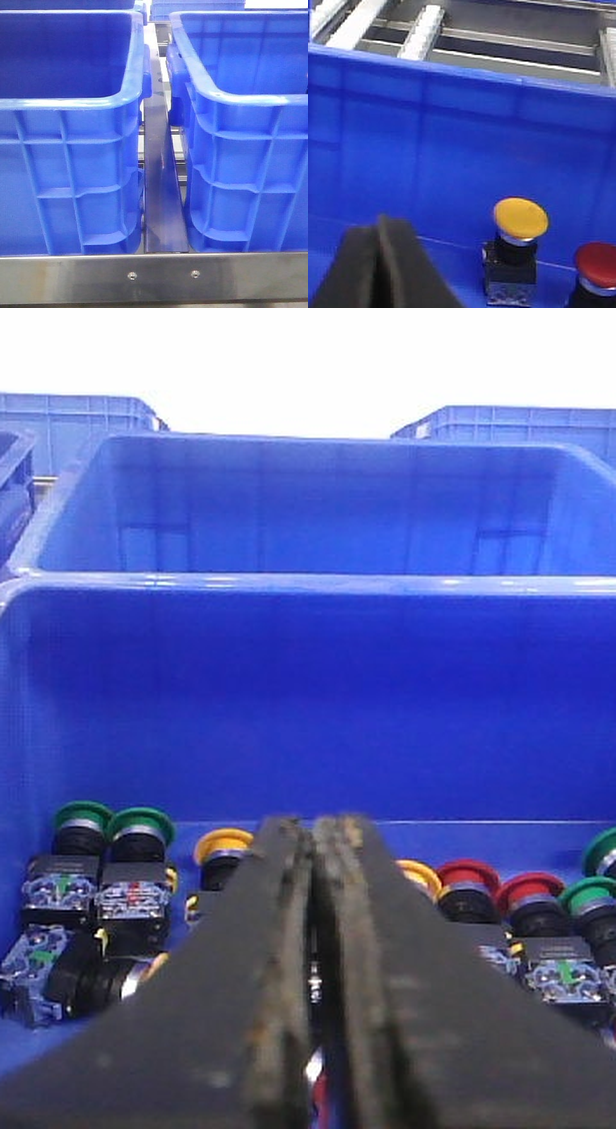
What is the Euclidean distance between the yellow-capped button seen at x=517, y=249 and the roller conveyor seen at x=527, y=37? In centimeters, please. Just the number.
60.1
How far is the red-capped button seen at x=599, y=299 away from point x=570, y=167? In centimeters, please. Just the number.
9.2
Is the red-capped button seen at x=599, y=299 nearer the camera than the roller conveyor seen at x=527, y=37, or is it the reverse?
red-capped button
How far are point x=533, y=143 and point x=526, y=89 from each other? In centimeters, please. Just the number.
4.2
